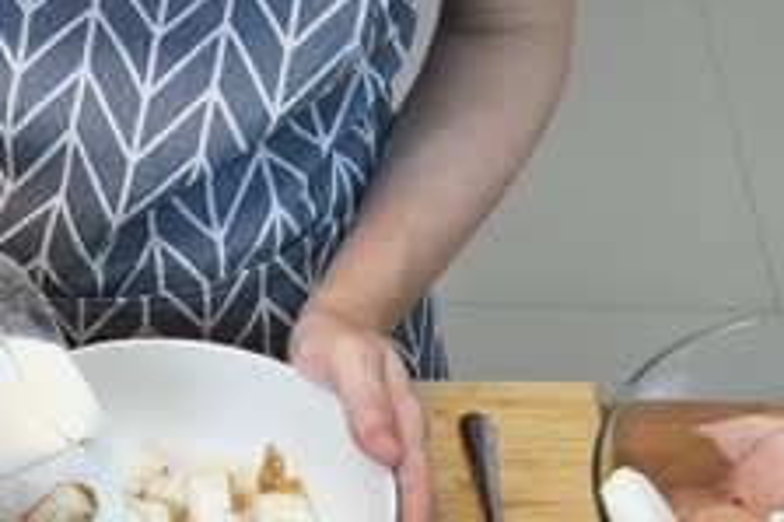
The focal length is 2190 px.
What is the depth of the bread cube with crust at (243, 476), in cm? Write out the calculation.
Endpoints: (261, 450), (234, 509)
Real size ~ 3.0 cm
Apparent size = sqrt((261 - 234)**2 + (509 - 450)**2) = 65 px
Distance = focal length * real size / apparent size = 2190 * 3.0 / 65 = 101.1 cm
